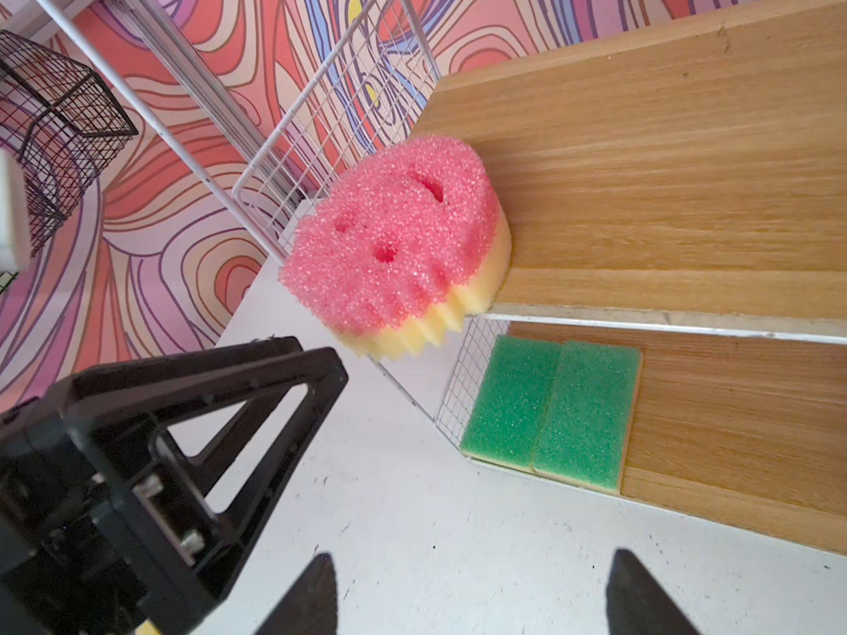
Find the left/right offset of the bottom board at <748, 443> relative to the tips of the gripper. Report lengths in centimetres.
21.1 cm right.
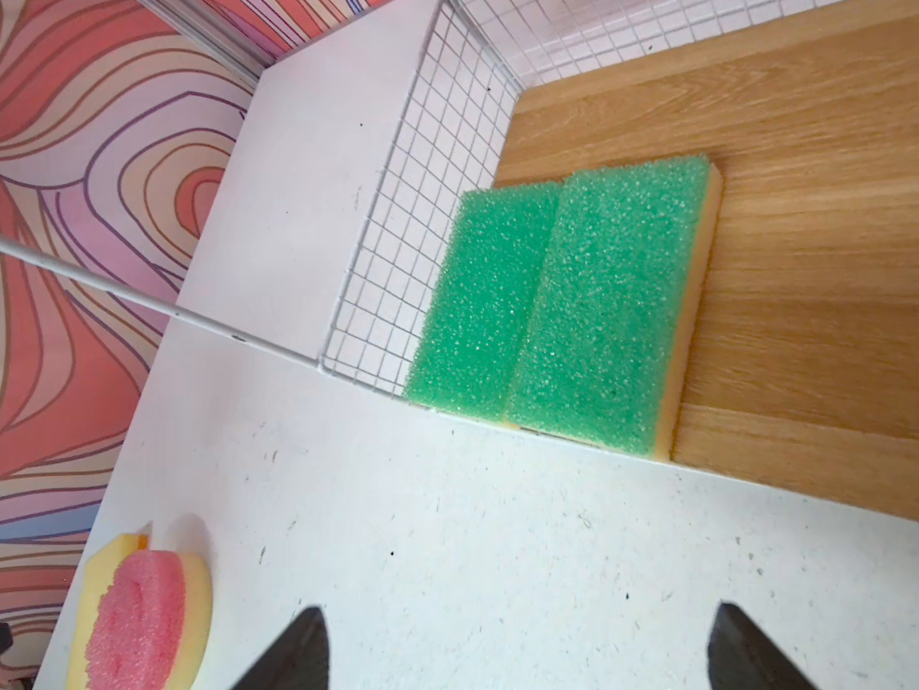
Find the left/right offset of the pink sponge at <140, 618> relative to the tips of the gripper. Report lengths in centimetres.
26.5 cm left.
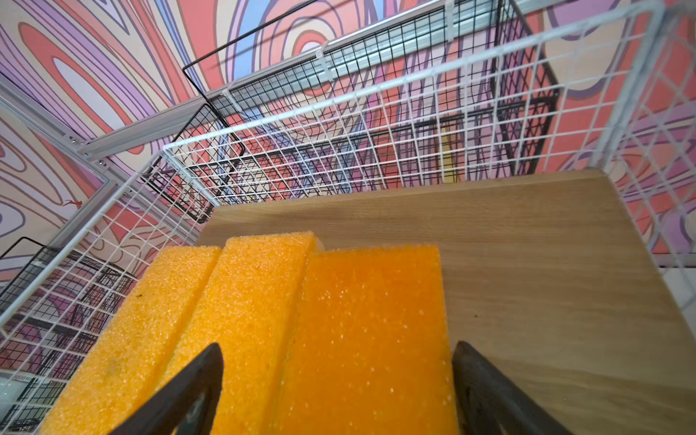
Find the left/right offset of the orange sponge at <365, 378> relative to the tips of the gripper. Report lengths in centimetres.
1.1 cm right.
